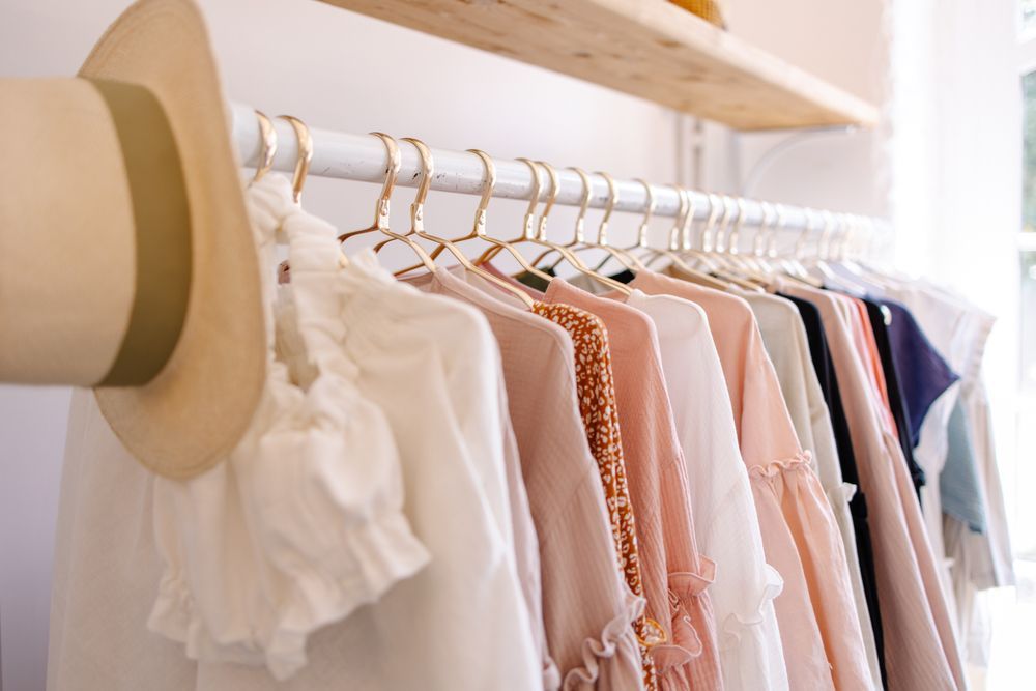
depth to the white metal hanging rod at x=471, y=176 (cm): 209.7
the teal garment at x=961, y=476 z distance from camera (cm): 295.4
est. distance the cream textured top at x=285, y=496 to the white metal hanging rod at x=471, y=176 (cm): 68.7
